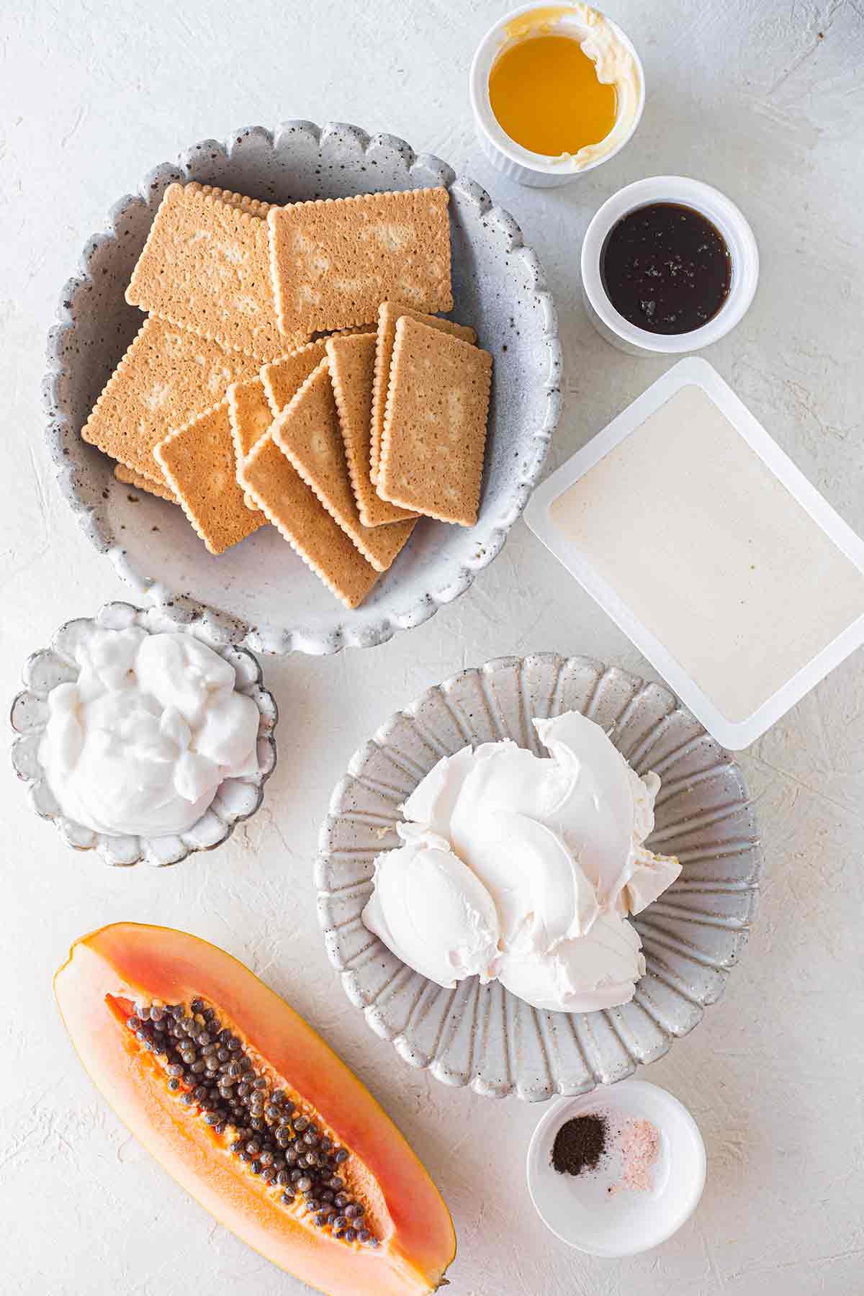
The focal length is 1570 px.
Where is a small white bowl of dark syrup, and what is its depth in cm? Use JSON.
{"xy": [667, 266], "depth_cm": 57.9}
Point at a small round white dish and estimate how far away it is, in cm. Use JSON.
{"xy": [66, 667], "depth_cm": 60.1}
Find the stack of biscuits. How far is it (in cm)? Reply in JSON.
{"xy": [299, 377], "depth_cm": 54.3}
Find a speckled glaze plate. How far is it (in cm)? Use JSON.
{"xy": [266, 561], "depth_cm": 56.8}
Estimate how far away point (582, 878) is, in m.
0.53
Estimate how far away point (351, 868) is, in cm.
56.4
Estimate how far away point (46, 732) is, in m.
0.59
